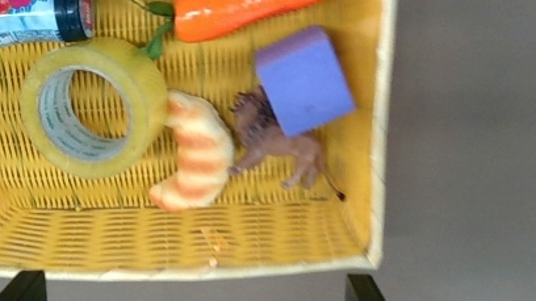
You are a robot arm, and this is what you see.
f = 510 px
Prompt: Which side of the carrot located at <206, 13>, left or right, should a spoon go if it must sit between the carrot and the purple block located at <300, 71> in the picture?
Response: Right

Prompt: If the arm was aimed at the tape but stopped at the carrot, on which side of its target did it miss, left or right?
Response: Right

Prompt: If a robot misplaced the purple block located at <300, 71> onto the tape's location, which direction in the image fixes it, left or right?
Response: Right

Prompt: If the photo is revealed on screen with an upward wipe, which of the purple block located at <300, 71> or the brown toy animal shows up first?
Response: The brown toy animal

